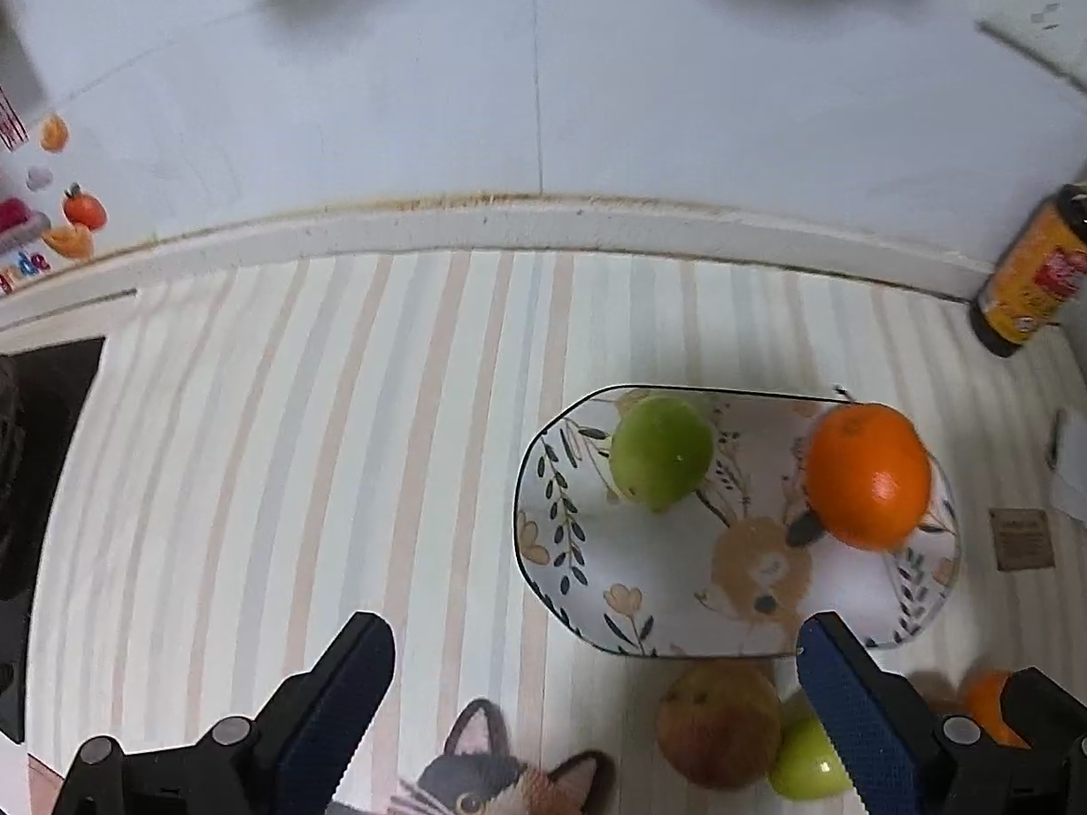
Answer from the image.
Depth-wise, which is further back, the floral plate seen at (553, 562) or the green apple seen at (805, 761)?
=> the floral plate
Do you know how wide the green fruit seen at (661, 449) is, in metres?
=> about 0.055 m
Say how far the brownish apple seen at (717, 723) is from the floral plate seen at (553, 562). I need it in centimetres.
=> about 12.0 cm
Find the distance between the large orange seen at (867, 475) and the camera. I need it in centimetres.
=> about 25.6 cm
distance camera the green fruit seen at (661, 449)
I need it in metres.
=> about 0.271 m
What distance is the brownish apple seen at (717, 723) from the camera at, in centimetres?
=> about 21.8 cm
